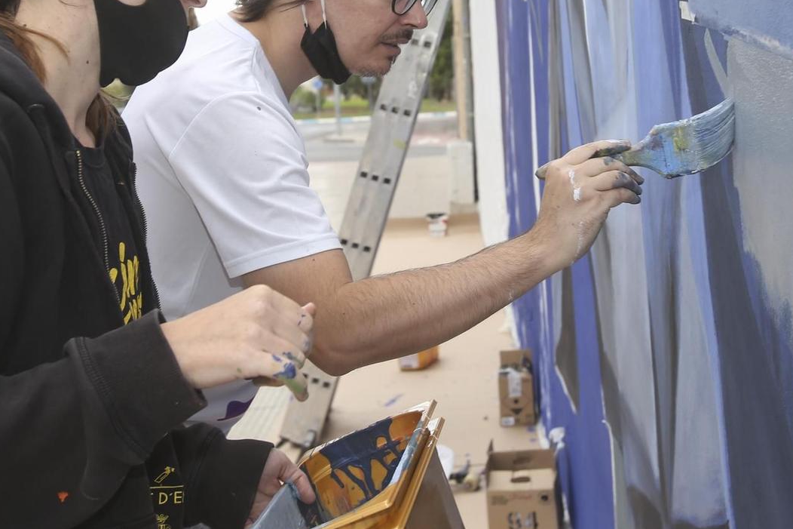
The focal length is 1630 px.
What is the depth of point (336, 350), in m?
1.591
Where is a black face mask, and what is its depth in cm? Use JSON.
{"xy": [136, 23], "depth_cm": 145.9}
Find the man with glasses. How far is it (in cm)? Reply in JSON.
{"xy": [256, 148], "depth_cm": 163.4}
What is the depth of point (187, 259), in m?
1.742
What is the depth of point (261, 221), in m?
1.614
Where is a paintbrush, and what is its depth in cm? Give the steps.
Location: (678, 143)
Edge pixels: (537, 176), (734, 128)
Apparent size = √((734 - 537)² + (176 - 128)²) = 203 px
Physical size ≈ 17.1 cm
Depth = focal length × physical size / apparent size = 1630 × 17.1 / 203 = 137.3 cm
